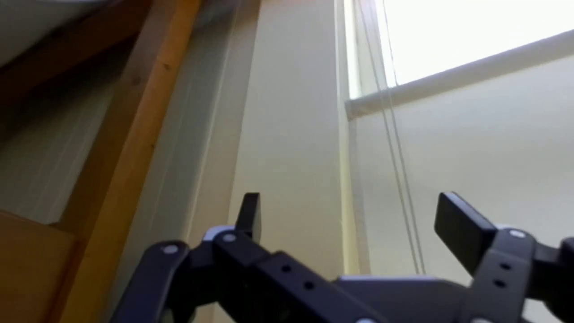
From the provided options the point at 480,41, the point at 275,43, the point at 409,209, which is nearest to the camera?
the point at 409,209

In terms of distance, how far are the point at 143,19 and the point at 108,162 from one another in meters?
0.400

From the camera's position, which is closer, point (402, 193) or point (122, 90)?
point (402, 193)

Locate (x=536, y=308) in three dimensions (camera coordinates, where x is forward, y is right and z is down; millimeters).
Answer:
(211, 158, 93)

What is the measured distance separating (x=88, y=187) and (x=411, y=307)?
0.396 m

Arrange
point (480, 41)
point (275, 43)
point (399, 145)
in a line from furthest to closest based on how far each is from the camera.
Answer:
1. point (275, 43)
2. point (480, 41)
3. point (399, 145)

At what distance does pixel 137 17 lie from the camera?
2.166 ft

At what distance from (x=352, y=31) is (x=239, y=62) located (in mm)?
193

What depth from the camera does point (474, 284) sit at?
3.30 inches

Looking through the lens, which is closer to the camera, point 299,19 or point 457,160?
point 457,160

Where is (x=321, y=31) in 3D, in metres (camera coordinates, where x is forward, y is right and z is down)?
(0.481, 0.048, -0.194)

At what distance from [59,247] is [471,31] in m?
0.571

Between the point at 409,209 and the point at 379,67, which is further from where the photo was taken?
the point at 379,67

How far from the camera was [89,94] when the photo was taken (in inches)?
32.20

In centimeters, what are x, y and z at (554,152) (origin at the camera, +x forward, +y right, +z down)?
(24.8, 20.0, -0.9)

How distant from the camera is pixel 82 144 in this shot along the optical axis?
0.698 meters

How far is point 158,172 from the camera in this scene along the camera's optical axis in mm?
526

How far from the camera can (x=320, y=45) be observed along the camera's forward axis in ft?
1.525

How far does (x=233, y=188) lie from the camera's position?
1.311 feet

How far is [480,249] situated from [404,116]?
219mm

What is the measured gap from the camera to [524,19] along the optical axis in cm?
43.4

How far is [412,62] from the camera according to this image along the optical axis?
48.0cm

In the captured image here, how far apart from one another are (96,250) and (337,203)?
25.1 centimetres
